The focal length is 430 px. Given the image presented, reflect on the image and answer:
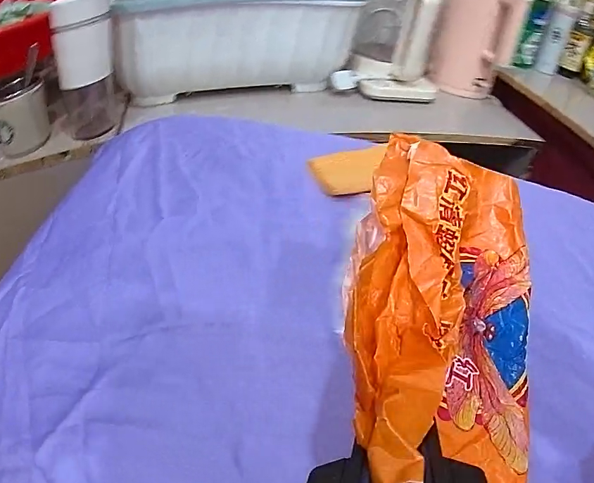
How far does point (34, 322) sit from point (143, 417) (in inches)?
5.07

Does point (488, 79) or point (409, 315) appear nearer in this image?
point (409, 315)

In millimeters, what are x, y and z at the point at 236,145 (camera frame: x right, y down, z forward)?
(-70, -108, 477)

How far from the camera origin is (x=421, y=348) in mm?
104

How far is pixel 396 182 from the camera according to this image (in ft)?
0.491

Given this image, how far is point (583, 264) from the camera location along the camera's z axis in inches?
14.80

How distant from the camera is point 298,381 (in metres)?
0.263

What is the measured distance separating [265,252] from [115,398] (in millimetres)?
164

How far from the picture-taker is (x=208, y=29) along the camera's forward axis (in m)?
0.570

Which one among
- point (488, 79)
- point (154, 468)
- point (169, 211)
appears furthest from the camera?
point (488, 79)

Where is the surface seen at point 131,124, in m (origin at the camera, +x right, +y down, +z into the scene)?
(-0.250, -0.177, 0.598)

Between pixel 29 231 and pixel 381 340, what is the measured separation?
2.126 ft

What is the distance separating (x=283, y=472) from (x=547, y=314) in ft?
0.837

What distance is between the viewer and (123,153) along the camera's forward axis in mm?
464

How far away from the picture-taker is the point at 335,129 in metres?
0.604

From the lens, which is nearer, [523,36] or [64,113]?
[64,113]

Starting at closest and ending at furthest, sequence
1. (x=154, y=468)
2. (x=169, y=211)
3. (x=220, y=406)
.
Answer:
(x=154, y=468)
(x=220, y=406)
(x=169, y=211)

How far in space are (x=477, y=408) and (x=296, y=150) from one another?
397 millimetres

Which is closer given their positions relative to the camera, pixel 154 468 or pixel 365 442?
pixel 365 442

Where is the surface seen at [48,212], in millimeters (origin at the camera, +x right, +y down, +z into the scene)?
(-376, -57, 574)

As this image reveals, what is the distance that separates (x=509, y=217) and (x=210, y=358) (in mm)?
204

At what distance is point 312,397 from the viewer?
10.02 inches

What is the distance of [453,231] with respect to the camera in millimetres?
131
